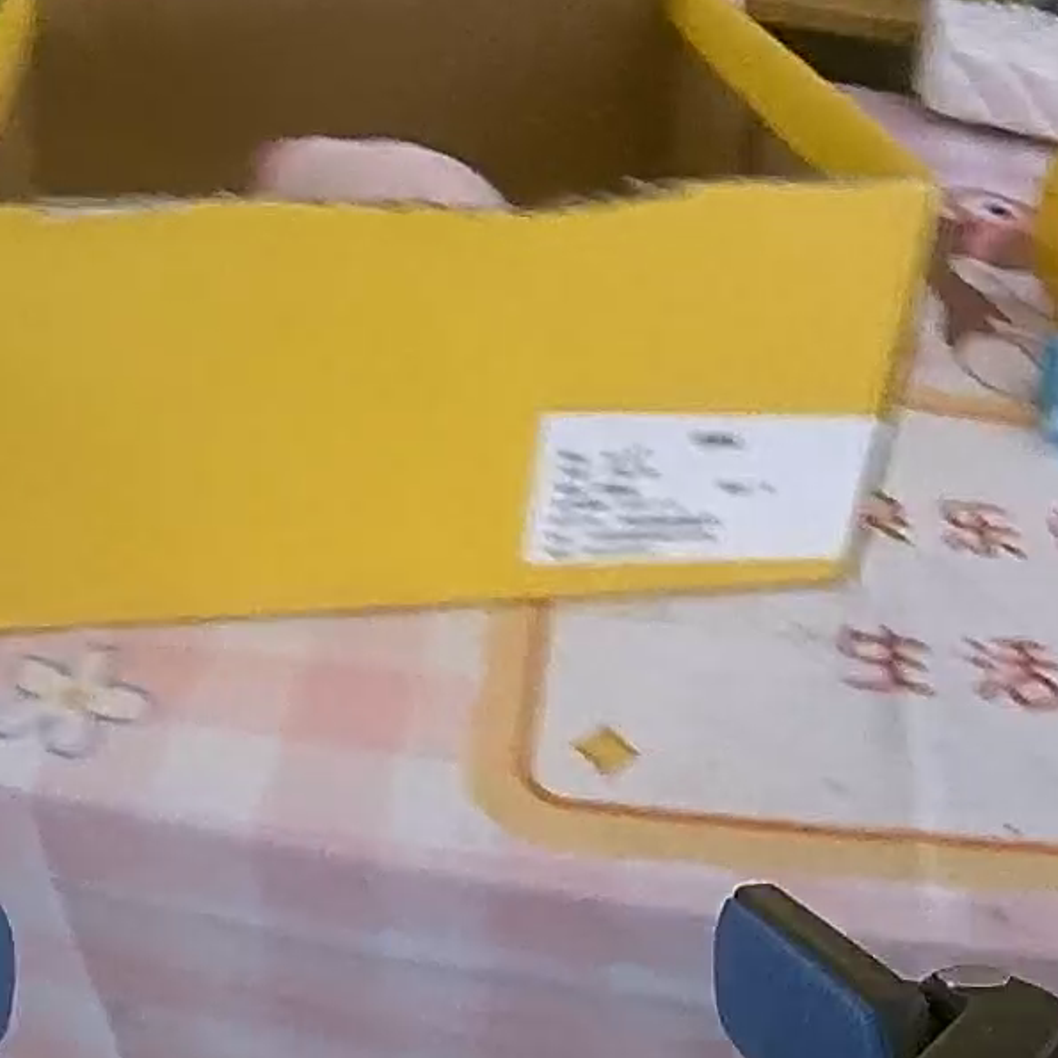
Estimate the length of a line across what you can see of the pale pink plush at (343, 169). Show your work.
Real size ≈ 6.3 cm
Edge pixels: (255, 165), (483, 176)
Size in the image = √((483 - 255)² + (176 - 165)²) = 228 px
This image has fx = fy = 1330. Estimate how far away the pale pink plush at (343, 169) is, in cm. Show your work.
Depth = focal length · real size / size in the image = 1330 · 6.3 / 228 = 36.8 cm
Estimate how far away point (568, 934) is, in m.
0.281
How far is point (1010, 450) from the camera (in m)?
0.405
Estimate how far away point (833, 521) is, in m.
0.336
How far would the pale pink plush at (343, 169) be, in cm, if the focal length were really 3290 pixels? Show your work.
Depth = focal length · real size / size in the image = 3290 · 6.3 / 228 = 90.9 cm
